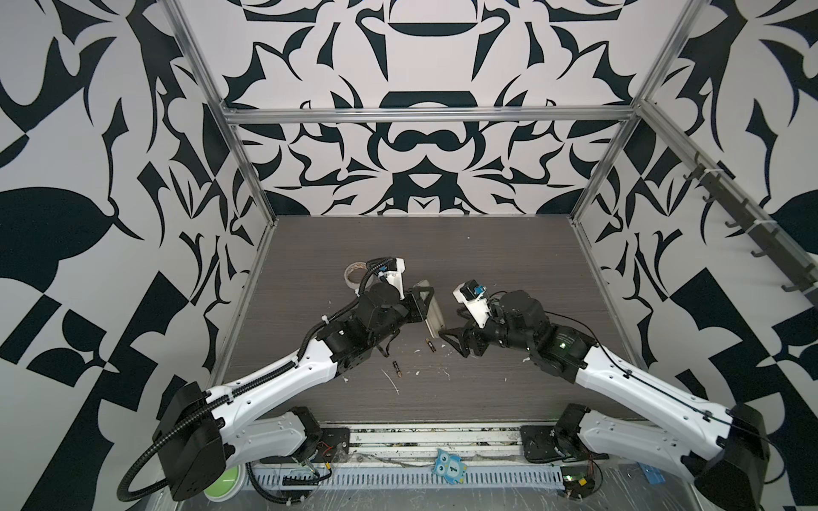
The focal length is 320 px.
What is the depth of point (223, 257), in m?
0.981
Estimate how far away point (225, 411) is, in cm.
42.4
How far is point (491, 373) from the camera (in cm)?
86.6
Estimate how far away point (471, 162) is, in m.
1.104
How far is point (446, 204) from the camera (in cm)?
123.2
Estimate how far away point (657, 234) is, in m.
0.877
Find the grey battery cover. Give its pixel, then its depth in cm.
(362, 406), 81.4 cm
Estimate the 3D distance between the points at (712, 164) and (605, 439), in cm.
62.9
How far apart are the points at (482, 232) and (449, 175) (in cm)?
26.9
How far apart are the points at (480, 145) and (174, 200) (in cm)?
87.1
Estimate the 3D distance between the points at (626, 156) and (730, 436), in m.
0.805
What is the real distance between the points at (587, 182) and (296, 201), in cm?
106.7
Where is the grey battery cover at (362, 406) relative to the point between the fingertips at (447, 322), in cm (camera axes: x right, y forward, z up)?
-20.7, 7.5, -23.1
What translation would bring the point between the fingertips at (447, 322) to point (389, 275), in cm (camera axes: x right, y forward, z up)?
-13.0, -6.0, 11.1
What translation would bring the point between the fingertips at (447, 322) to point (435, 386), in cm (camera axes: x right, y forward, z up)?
-2.1, 10.7, -19.1
